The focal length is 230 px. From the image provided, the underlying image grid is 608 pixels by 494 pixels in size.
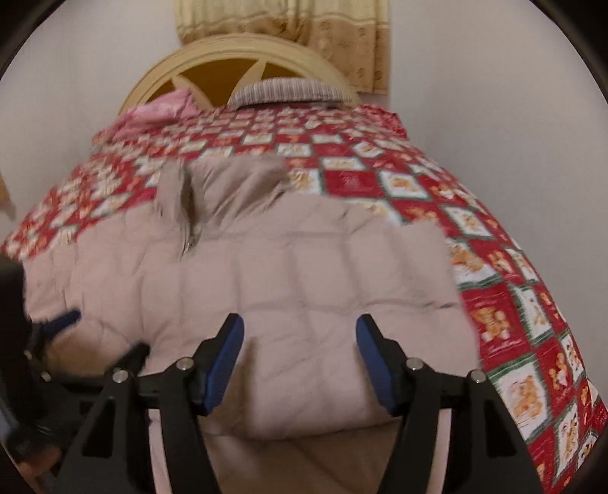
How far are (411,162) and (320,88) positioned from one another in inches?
33.84

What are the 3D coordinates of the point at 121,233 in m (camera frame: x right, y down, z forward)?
(-0.233, -0.035, 0.246)

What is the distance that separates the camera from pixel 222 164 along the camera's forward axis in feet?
0.845

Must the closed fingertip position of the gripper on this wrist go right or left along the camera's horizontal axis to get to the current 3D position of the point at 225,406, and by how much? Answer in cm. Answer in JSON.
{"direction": "left", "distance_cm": 4.2}

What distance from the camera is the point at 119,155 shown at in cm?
62.6

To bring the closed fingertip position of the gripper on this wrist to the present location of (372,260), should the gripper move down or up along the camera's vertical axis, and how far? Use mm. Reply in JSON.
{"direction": "up", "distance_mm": 36}

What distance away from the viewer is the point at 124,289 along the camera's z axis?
0.174m

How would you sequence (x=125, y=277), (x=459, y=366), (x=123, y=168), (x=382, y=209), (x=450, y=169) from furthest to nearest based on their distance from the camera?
(x=450, y=169) > (x=123, y=168) > (x=382, y=209) > (x=125, y=277) > (x=459, y=366)

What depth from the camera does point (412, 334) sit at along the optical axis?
141 millimetres

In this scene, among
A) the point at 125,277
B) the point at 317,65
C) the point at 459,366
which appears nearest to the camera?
the point at 459,366

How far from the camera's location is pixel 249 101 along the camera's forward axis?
1.003 meters

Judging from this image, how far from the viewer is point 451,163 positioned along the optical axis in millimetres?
1313

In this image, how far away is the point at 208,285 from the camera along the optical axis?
184 mm

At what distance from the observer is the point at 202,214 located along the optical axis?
0.837 ft

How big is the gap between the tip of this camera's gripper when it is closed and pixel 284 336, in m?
0.019

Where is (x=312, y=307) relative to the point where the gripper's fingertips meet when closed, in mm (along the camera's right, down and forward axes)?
(10, -3, 31)

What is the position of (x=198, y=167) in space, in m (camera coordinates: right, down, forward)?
(-0.119, -0.111, 0.248)

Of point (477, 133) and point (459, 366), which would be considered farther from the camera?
point (477, 133)

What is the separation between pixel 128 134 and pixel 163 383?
54.68 inches

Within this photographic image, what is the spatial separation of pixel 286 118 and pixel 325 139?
1.168 ft

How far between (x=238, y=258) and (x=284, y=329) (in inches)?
3.64

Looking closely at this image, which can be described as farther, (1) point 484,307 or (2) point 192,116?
(2) point 192,116

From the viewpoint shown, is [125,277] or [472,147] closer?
[125,277]

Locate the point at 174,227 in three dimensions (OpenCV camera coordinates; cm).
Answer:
(-14.8, -3.9, 25.5)

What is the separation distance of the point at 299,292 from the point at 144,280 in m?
0.148

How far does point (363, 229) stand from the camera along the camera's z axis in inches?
9.49

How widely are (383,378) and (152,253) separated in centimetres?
24.6
